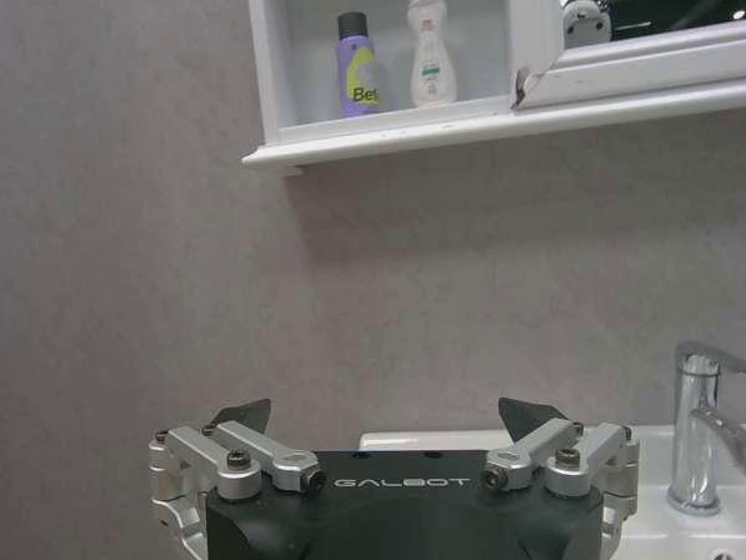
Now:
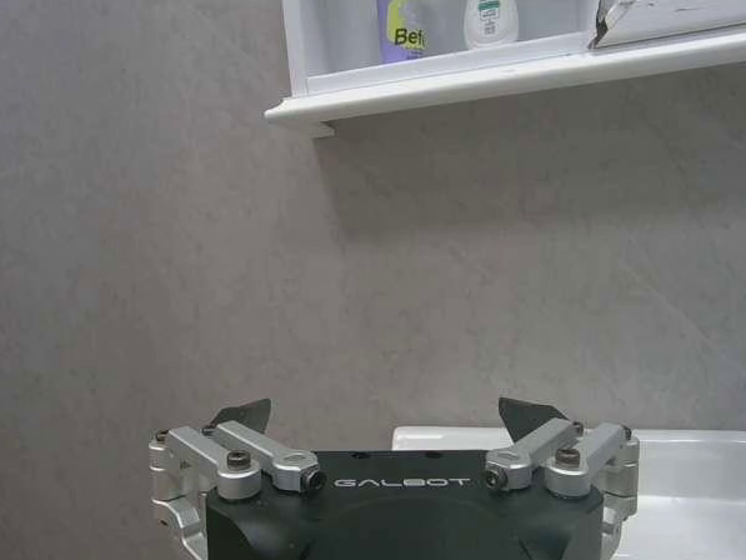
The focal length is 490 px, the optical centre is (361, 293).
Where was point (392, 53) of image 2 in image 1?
[352, 108]
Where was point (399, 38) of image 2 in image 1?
[357, 95]
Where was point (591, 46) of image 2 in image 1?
[513, 108]
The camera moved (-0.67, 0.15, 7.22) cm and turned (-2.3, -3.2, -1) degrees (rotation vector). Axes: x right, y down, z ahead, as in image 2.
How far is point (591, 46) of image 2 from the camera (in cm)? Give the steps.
Same point in image 1: (513, 108)
Lens distortion: small
Corrected for the turn = (513, 108) rotated by (2.3, 3.2, 1) degrees = (550, 84)
Parallax in x = 550 - 591 = -41 px
Pixels from centre = 550 - 361 = 189 px
Depth = (focal length * move right - pixels from centre * move ahead) / parallax = (490 * (-0.67) - 189 * 7.22) / (-41) = (-328.3 - 1364.58) / (-41) = -1692.88 / (-41) = 41.3 cm
